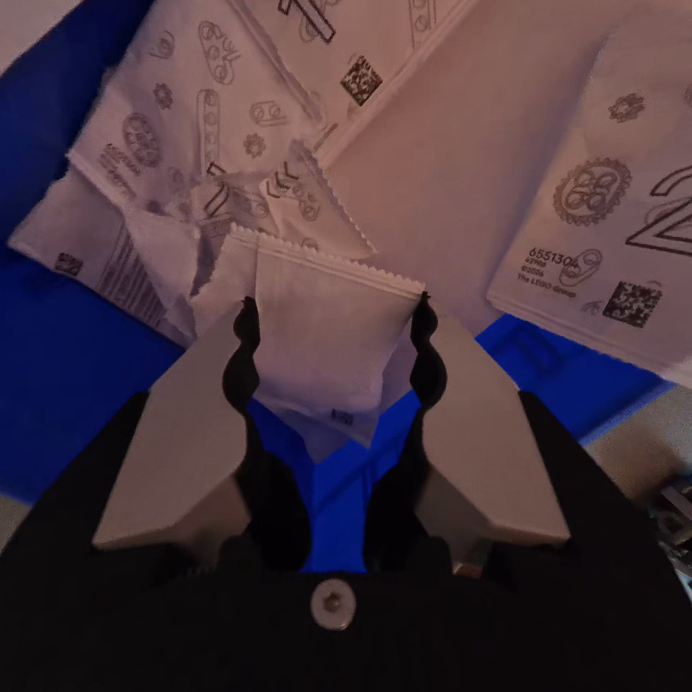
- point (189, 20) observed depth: 12.8 centimetres
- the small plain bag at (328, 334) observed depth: 15.7 centimetres
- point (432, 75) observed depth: 13.2 centimetres
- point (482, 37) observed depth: 12.5 centimetres
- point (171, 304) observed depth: 17.1 centimetres
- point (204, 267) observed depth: 16.1 centimetres
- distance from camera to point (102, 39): 13.1 centimetres
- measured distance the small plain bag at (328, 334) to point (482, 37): 11.7 centimetres
